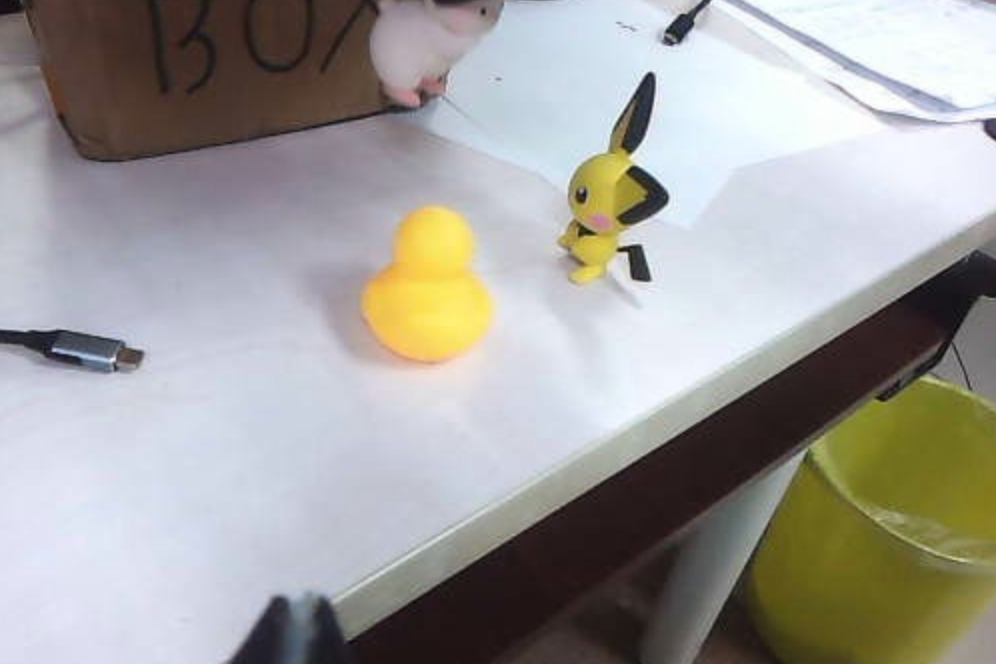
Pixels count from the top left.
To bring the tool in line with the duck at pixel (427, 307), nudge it right.
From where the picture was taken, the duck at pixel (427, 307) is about 296mm away.
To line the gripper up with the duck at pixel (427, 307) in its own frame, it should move 18mm right and 76mm down.
